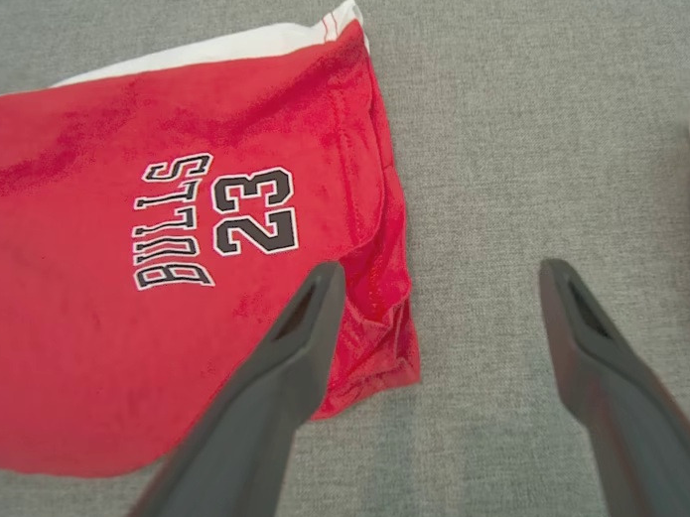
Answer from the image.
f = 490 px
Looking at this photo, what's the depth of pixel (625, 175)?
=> About 18.4 cm.
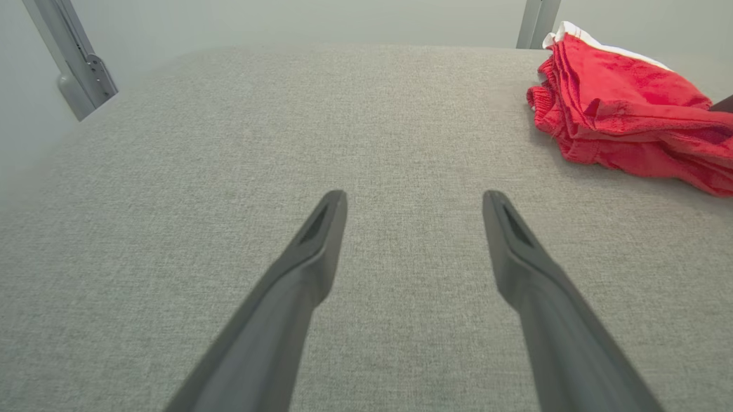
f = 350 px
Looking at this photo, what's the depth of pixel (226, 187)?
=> About 24.8 cm.
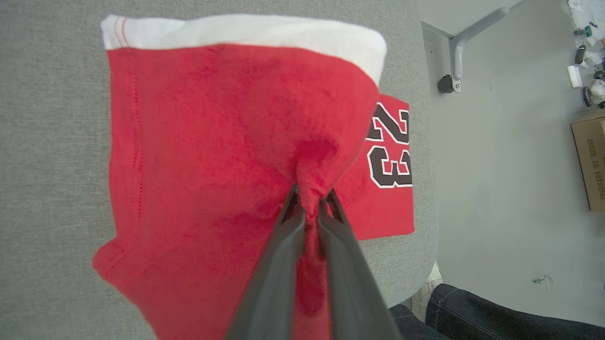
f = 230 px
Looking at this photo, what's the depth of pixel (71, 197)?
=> About 15.7 cm.
